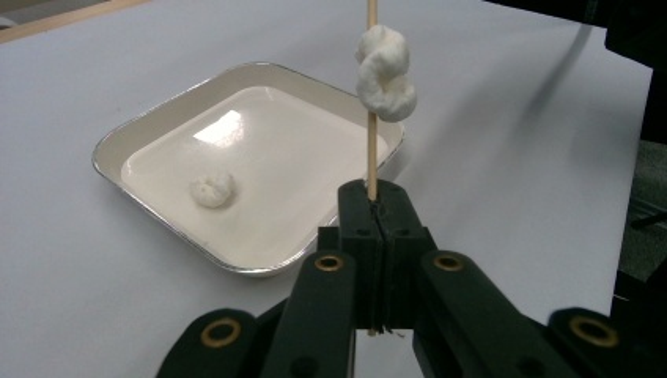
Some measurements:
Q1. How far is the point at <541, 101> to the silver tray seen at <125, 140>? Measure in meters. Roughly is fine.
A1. It comes to 0.32 m.

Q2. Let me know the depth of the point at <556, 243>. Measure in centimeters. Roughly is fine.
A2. The depth is 19 cm.

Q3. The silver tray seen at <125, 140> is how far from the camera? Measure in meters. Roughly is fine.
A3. It's about 0.21 m away.

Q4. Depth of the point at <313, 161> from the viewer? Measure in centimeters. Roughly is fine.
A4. About 22 cm from the camera.

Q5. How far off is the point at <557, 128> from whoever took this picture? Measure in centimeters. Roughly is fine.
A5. It's roughly 26 cm from the lens.

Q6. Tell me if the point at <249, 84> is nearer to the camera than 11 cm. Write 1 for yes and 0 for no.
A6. 0

